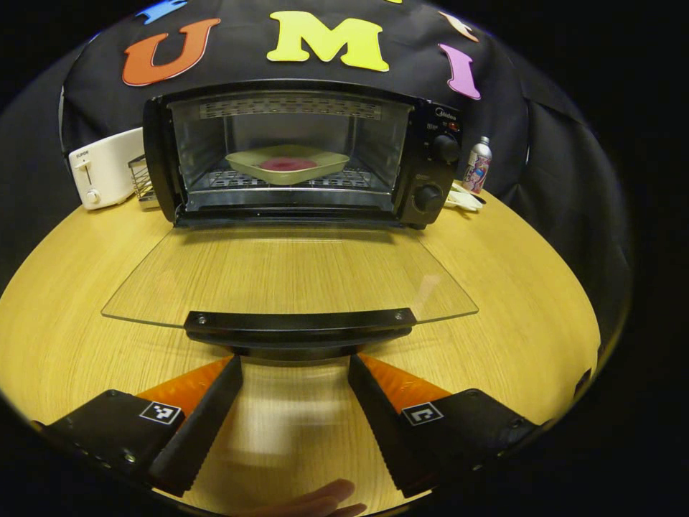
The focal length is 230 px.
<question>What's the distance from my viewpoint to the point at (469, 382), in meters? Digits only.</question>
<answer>0.136</answer>
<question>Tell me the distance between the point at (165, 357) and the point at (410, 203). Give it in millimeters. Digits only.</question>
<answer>285</answer>
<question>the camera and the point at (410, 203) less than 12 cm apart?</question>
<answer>no</answer>
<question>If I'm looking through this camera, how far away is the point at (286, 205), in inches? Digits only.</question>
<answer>9.4</answer>
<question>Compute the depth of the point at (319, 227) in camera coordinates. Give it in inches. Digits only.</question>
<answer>10.4</answer>
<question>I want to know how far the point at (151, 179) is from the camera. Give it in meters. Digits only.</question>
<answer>0.166</answer>
